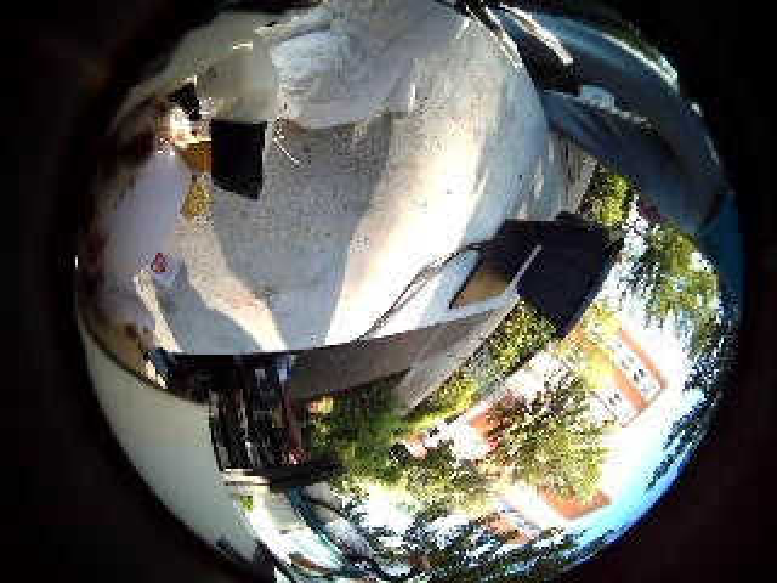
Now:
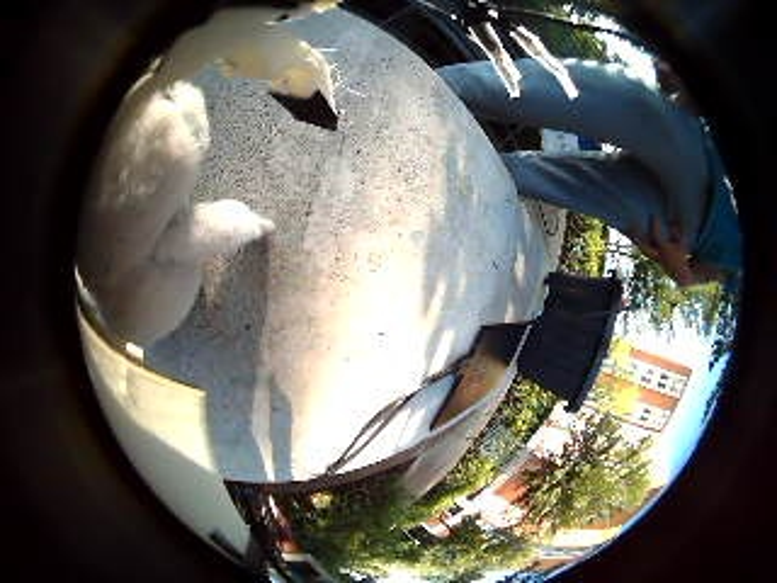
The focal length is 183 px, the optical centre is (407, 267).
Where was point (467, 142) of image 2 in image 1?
[516, 79]
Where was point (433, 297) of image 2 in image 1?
[480, 181]
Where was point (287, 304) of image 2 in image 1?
[403, 152]
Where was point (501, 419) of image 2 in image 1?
[489, 349]
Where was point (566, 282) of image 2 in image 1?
[576, 220]
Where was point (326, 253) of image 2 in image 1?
[430, 126]
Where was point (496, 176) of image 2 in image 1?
[533, 108]
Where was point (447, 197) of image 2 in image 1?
[498, 113]
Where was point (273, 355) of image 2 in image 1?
[383, 188]
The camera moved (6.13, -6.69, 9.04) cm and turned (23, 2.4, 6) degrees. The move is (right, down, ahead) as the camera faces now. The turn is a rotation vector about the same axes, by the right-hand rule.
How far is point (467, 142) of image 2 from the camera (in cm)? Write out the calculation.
Same point in image 1: (516, 79)
Lens distortion: too large to triangulate
Estimated depth: about 19.6 cm
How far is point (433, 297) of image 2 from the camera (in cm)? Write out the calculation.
Same point in image 1: (480, 181)
Lens distortion: too large to triangulate
Estimated depth: about 20.3 cm
